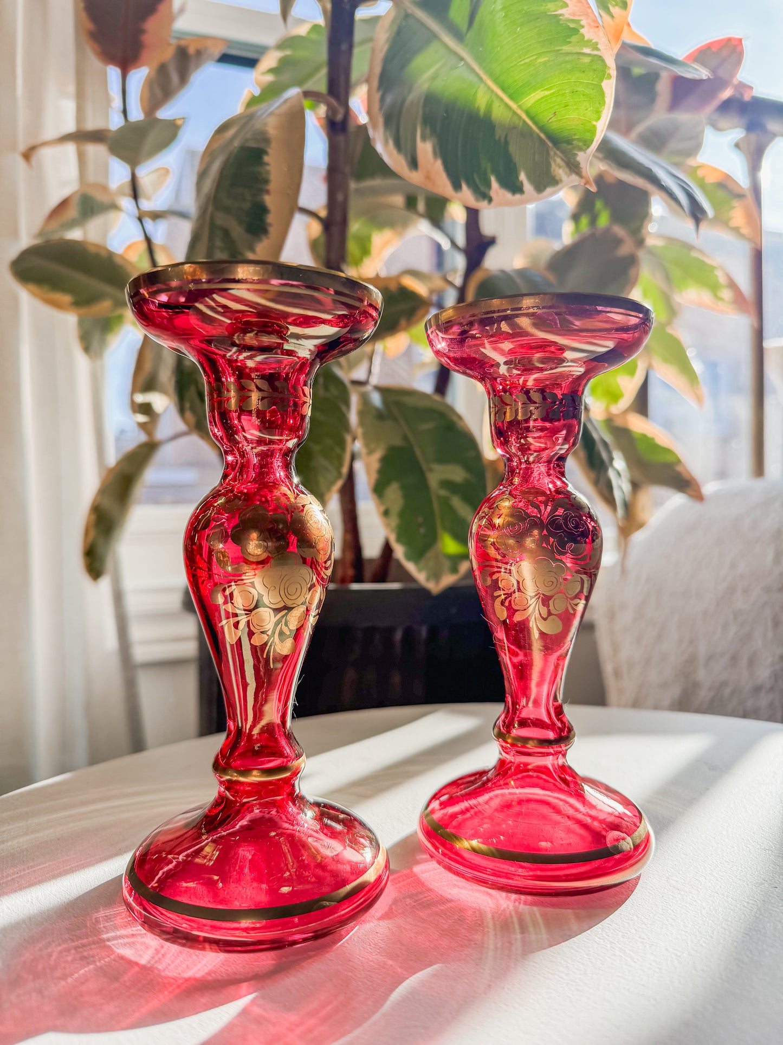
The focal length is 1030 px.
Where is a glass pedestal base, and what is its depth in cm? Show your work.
Pixel: (255, 873)
Edges: (123, 888), (386, 859)
Size in pixels = sqrt((386 - 123)**2 + (888 - 859)**2) = 265 px
True size ~ 8.8 cm
Distance from the camera = focal length * true size / size in pixels = 1030 * 8.8 / 265 = 34.2 cm
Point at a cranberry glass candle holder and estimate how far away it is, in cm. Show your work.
Pixel: (254, 611)
Edges: (254, 261), (254, 946)
Size in pixels = 946 - 261 = 685 px
True size ~ 23.0 cm
Distance from the camera = focal length * true size / size in pixels = 1030 * 23.0 / 685 = 34.6 cm
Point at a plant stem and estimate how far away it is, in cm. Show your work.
Pixel: (136, 185)
Edges: (123, 72), (150, 267)
Size in pixels = sqrt((150 - 123)**2 + (267 - 72)**2) = 197 px
True size ~ 12.9 cm
Distance from the camera = focal length * true size / size in pixels = 1030 * 12.9 / 197 = 67.4 cm
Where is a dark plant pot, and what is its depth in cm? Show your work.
Pixel: (385, 652)
Edges: (200, 687), (489, 633)
Size in pixels = sqrt((489 - 200)**2 + (687 - 633)**2) = 294 px
True size ~ 19.1 cm
Distance from the camera = focal length * true size / size in pixels = 1030 * 19.1 / 294 = 66.9 cm
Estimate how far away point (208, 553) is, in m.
0.344
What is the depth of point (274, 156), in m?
0.541
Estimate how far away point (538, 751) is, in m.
0.389
